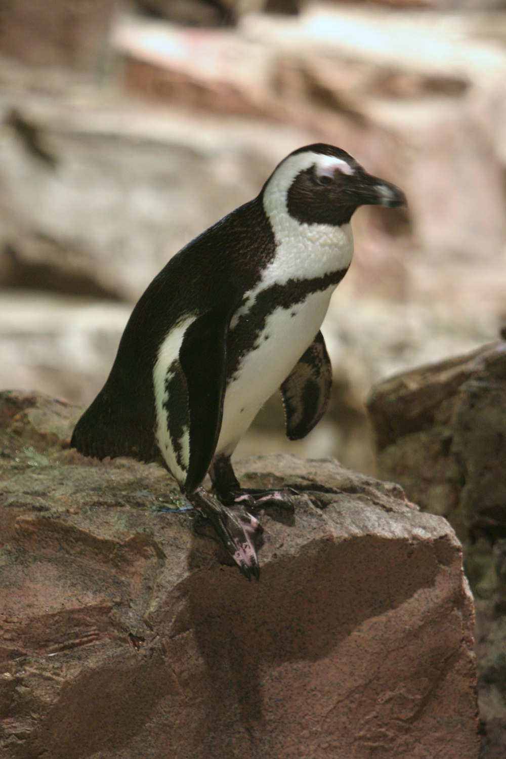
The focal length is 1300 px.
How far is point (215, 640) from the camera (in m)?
1.215
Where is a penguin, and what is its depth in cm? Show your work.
Pixel: (235, 338)
Edges: (168, 468), (334, 150)
Apparent size = √((334 − 168)² + (468 − 150)²) = 359 px
Actual size ≈ 34.0 cm
Depth = focal length × actual size ÷ apparent size = 1300 × 34.0 ÷ 359 = 123.1 cm
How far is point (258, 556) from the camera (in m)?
1.229
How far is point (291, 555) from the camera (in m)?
1.236
